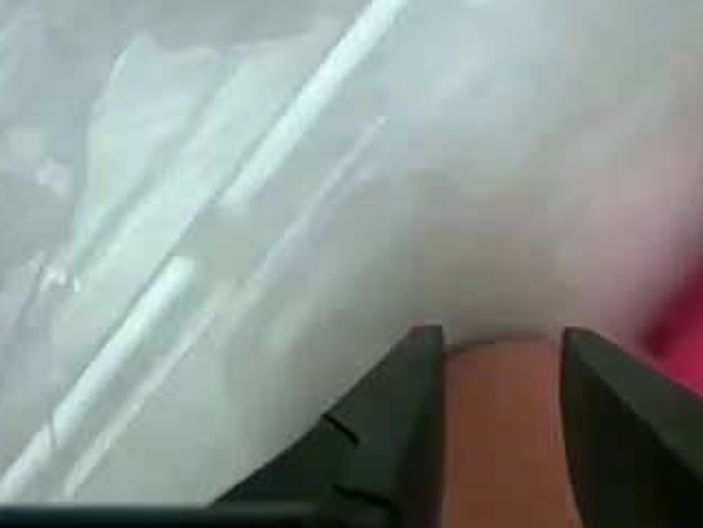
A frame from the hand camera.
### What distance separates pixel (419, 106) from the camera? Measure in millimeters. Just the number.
223

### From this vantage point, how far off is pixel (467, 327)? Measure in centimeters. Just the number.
26.8

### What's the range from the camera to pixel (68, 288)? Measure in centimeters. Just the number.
22.9

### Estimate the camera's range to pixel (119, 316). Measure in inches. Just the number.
9.3

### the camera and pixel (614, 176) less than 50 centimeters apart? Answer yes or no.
Yes.

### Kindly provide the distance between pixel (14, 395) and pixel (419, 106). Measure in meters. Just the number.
0.161

